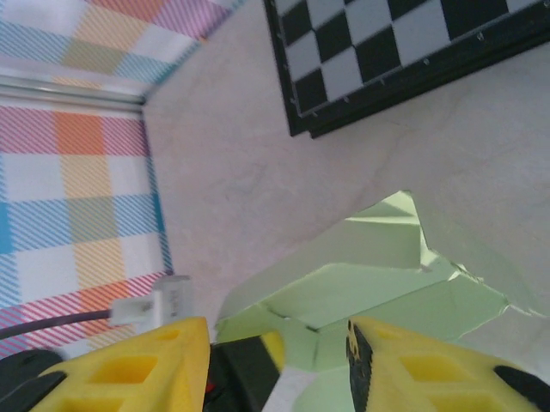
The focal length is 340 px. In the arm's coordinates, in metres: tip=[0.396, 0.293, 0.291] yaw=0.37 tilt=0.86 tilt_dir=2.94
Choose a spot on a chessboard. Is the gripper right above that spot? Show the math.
Chessboard: at (354, 57)
Going straight down, the gripper lands at: (418, 272)
Error right in the picture ≈ -0.109 m
Error up in the picture ≈ 0.170 m
Picture right, in the arm's axes = (cos(yaw), sin(yaw)) = (cos(0.37), sin(0.37)) = (0.932, 0.362)
Picture up, in the arm's axes = (-sin(yaw), cos(yaw)) = (-0.362, 0.932)
Move = error right * picture right + error up * picture up = -0.109 * (0.932, 0.362) + 0.170 * (-0.362, 0.932) = (-0.163, 0.119) m
New position = tip + move = (0.396, 0.293) + (-0.163, 0.119) = (0.233, 0.412) m
Distance to move = sqrt((-0.163)^2 + 0.119^2) = 0.202 m
Lined up (within 0.02 m)? 0.202 >= 0.02, so no
